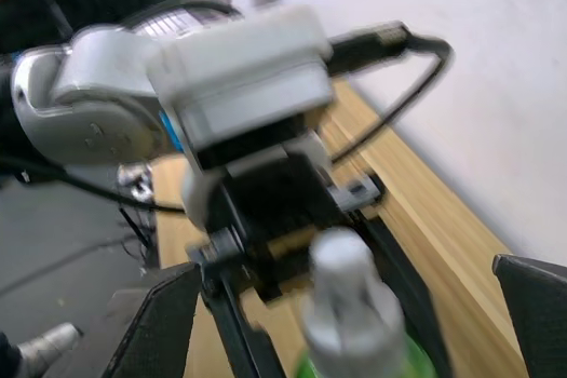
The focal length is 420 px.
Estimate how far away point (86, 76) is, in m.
0.20
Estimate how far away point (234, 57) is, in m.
0.10
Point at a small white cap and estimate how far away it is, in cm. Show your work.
Pixel: (353, 331)
Edge pixels: (304, 312), (401, 312)
Apparent span = 401 − 304 = 97 px
True span ≈ 2.5 cm
Depth = focal length × true span / apparent span = 420 × 2.5 / 97 = 10.8 cm
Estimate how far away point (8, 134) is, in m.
0.21
